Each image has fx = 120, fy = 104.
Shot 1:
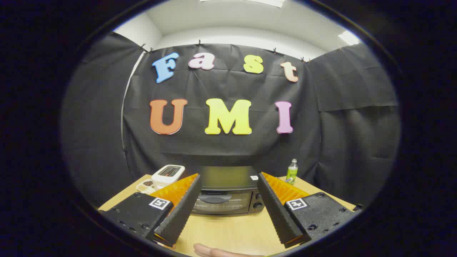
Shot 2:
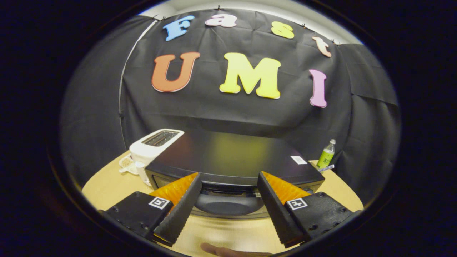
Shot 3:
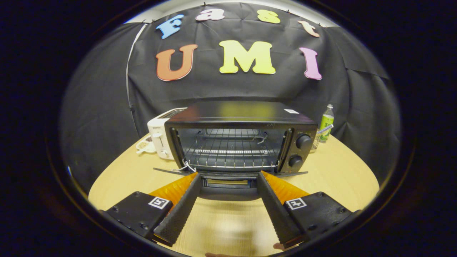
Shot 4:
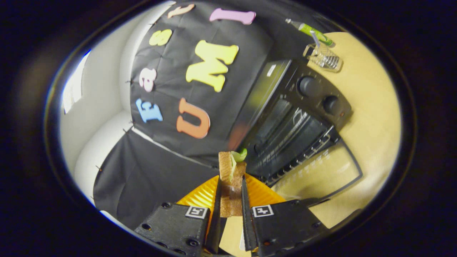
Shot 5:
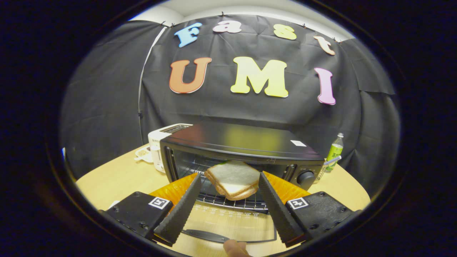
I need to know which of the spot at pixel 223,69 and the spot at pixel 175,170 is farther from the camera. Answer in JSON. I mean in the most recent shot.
{"estimate": "spot at pixel 223,69"}
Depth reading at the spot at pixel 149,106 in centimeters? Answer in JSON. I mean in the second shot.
{"estimate_cm": 56.4}
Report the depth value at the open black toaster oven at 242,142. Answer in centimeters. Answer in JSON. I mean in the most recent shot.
{"estimate_cm": 22.0}
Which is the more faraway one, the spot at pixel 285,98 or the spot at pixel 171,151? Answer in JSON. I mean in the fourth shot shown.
{"estimate": "spot at pixel 171,151"}
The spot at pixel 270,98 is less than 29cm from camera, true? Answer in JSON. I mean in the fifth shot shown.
{"estimate": false}
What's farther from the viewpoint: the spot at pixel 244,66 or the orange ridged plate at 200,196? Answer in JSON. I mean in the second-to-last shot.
{"estimate": "spot at pixel 244,66"}
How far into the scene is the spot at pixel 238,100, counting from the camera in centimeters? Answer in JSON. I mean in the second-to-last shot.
{"estimate_cm": 67.7}
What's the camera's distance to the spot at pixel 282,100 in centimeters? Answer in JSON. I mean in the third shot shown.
{"estimate_cm": 64.8}
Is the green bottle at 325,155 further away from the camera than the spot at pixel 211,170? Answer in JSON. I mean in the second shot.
{"estimate": true}
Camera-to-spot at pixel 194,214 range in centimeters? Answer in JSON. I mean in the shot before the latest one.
{"estimate_cm": 5.7}
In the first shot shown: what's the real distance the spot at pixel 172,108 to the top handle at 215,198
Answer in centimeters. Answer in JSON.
{"estimate_cm": 77.2}
